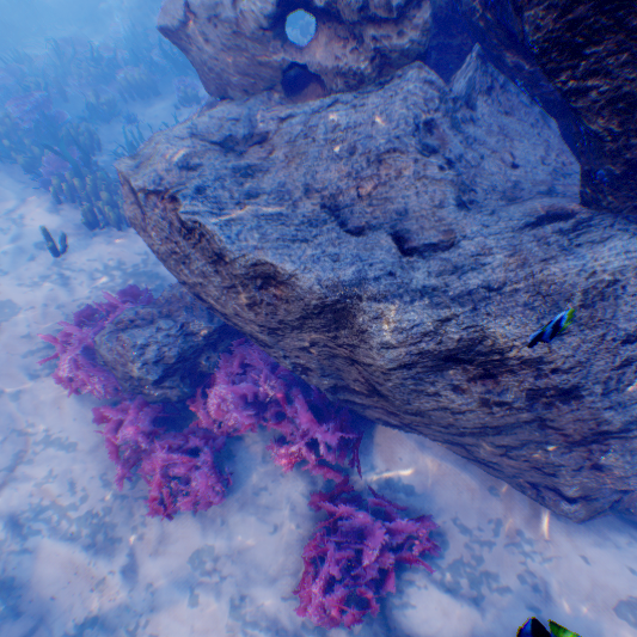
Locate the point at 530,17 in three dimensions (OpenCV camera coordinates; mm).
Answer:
(1428, -2016, 2572)

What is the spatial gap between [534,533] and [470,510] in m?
0.87

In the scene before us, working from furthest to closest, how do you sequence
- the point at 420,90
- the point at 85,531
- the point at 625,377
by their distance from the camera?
1. the point at 85,531
2. the point at 420,90
3. the point at 625,377

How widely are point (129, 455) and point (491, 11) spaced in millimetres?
7245

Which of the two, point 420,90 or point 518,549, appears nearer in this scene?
point 420,90

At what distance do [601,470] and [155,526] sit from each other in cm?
599

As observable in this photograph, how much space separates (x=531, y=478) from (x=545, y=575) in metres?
1.16

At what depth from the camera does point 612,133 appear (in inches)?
114

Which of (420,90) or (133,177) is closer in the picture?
(420,90)

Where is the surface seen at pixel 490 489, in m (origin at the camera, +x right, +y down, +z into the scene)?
(2.59, 2.57, 5.47)

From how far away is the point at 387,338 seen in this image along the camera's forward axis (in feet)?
12.4

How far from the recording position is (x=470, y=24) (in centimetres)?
433

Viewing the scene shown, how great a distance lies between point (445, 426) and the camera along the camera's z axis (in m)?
4.59

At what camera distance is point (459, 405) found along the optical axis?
4.03 metres

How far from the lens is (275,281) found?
4081 mm

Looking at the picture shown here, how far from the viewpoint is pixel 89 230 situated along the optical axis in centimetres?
927

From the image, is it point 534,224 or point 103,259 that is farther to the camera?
point 103,259

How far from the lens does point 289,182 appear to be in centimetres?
445

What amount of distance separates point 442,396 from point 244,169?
3.45 metres

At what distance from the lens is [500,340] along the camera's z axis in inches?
140

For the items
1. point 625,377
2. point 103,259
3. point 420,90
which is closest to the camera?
point 625,377

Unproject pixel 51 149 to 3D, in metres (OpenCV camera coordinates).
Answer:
(-6.09, -3.85, 9.39)

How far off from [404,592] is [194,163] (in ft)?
19.6
